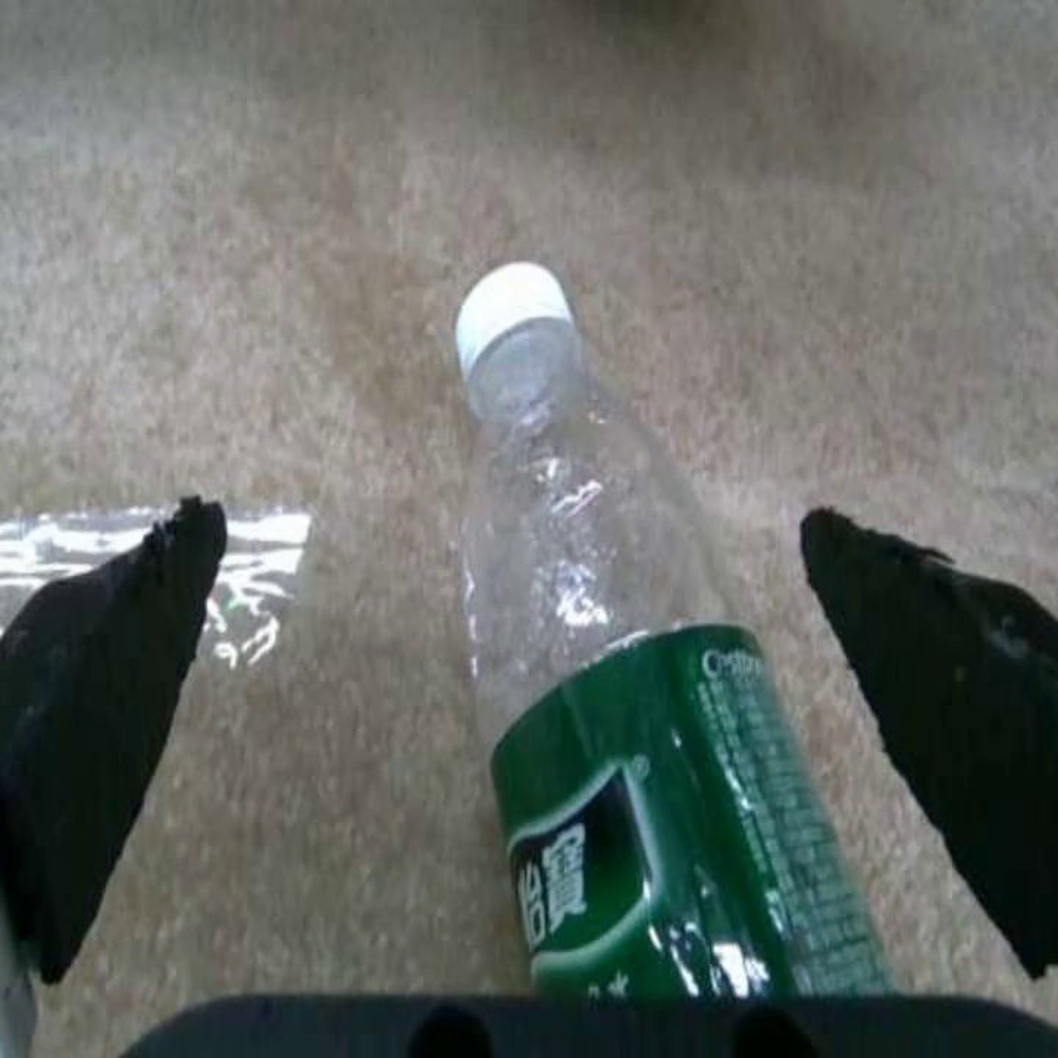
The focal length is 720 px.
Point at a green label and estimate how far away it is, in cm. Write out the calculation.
Pixel: (672, 842)
Endpoints: (512, 871), (817, 802)
Span in pixels = √((817 − 512)² + (871 − 802)²) = 313 px
Actual span ≈ 5.4 cm
Depth = focal length × actual span ÷ span in pixels = 720 × 5.4 ÷ 313 = 12.4 cm
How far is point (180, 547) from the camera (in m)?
0.104
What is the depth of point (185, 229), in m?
0.233
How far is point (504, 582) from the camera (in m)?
0.149
